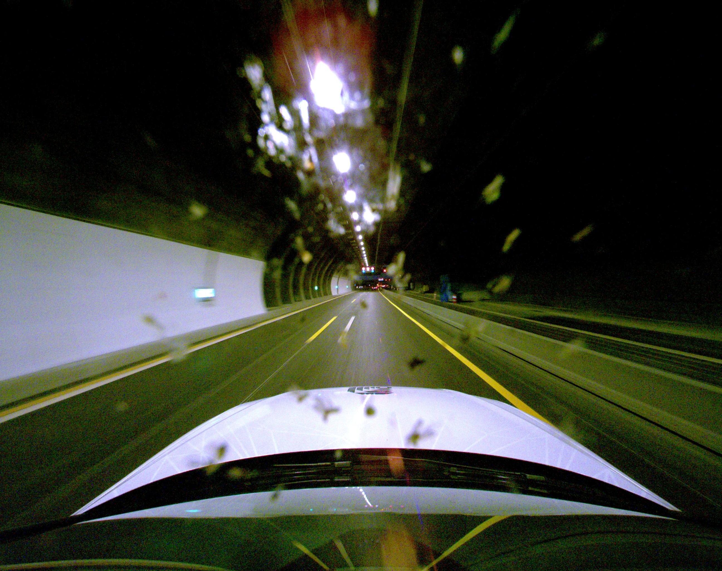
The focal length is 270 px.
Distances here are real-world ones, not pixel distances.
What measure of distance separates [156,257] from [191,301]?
2.12 m

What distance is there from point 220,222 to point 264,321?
14.2ft

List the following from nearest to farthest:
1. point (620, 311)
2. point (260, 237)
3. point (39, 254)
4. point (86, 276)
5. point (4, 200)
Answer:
point (4, 200), point (39, 254), point (86, 276), point (620, 311), point (260, 237)

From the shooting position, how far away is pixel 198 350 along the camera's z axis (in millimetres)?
6510

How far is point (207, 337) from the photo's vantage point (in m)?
7.93

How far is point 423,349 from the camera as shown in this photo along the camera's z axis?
6.30m

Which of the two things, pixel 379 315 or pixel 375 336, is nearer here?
pixel 375 336

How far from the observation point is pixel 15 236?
192 inches

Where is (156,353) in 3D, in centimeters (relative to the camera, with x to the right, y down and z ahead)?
(-468, 152, 603)

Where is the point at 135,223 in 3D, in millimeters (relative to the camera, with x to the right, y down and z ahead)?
(-6083, -1578, 7136)

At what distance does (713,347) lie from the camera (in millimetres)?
6039

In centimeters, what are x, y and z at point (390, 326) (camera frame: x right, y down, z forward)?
(90, 155, 1010)

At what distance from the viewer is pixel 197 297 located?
33.1 ft

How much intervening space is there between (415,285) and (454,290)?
4278cm

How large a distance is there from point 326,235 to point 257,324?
1556cm

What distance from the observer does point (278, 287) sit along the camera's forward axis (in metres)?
19.2

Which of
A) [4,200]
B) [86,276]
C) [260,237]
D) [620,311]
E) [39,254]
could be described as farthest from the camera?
[260,237]

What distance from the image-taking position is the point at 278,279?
62.5ft

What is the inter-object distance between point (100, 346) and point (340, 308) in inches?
519

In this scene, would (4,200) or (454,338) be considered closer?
(4,200)

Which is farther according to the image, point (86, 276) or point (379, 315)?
point (379, 315)

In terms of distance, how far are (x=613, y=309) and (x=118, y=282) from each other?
17.3m

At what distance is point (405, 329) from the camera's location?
9182 mm
